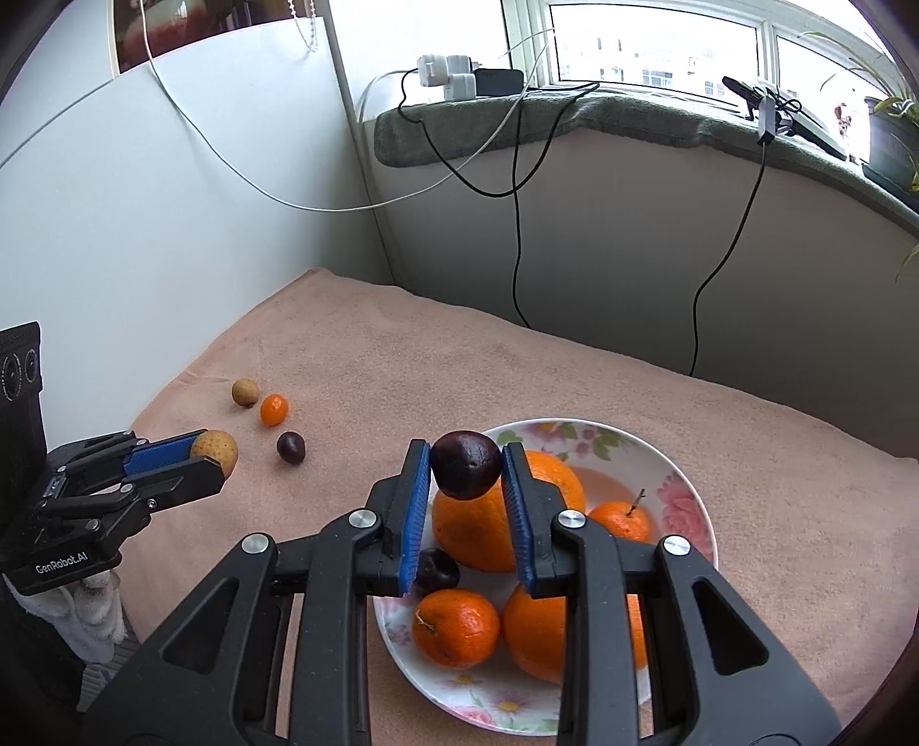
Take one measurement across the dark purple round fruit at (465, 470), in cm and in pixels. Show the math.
Real span ≈ 2.3 cm
Opposite edges: (465, 430), (465, 499)
Span in the image = 499 - 430 = 69 px
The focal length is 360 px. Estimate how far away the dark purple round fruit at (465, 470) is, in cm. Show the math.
Distance from the camera = focal length × real span / span in the image = 360 × 2.3 / 69 = 12.0 cm
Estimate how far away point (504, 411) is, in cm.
25.6
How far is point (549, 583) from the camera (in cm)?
6.5
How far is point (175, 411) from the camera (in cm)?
31.0
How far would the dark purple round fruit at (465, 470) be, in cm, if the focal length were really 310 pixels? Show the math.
Distance from the camera = focal length × real span / span in the image = 310 × 2.3 / 69 = 10.3 cm
